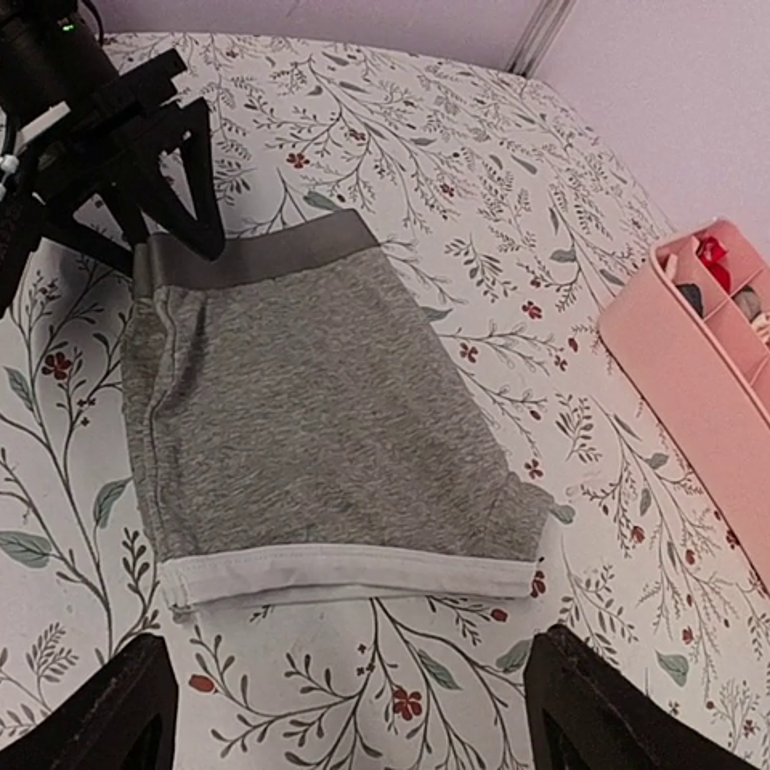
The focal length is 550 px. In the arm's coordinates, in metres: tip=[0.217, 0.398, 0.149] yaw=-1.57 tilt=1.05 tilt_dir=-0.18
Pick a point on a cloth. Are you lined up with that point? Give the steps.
Cloth: at (315, 449)
Going straight down, the gripper lands at: (254, 681)
Gap right in the picture ≈ 0.024 m
Gap up in the picture ≈ 0.109 m
Picture right, in the arm's axes = (cos(yaw), sin(yaw)) = (cos(-1.57), sin(-1.57)) = (0.001, -1.000)
Picture up, in the arm's axes = (-sin(yaw), cos(yaw)) = (1.000, 0.001)
Move = gap right · picture right + gap up · picture up = 0.024 · (0.001, -1.000) + 0.109 · (1.000, 0.001) = (0.109, -0.024) m
New position = tip + move = (0.217, 0.398) + (0.109, -0.024) = (0.326, 0.374) m
Distance to move = √(0.109² + (-0.024)²) = 0.112 m
Lined up (within 0.02 m)? 0.112 ≥ 0.02, so no
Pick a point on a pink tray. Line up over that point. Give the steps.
Pink tray: at (761, 416)
Going straight down, the gripper lands at: (254, 681)
Gap right in the picture ≈ 0.301 m
Gap up in the picture ≈ 0.124 m
Picture right, in the arm's axes = (cos(yaw), sin(yaw)) = (cos(-1.57), sin(-1.57)) = (0.001, -1.000)
Picture up, in the arm's axes = (-sin(yaw), cos(yaw)) = (1.000, 0.001)
Move = gap right · picture right + gap up · picture up = 0.301 · (0.001, -1.000) + 0.124 · (1.000, 0.001) = (0.124, -0.301) m
New position = tip + move = (0.217, 0.398) + (0.124, -0.301) = (0.341, 0.097) m
Distance to move = √(0.124² + (-0.301)²) = 0.326 m
Already lined up (within 0.02 m)? 0.326 ≥ 0.02, so no
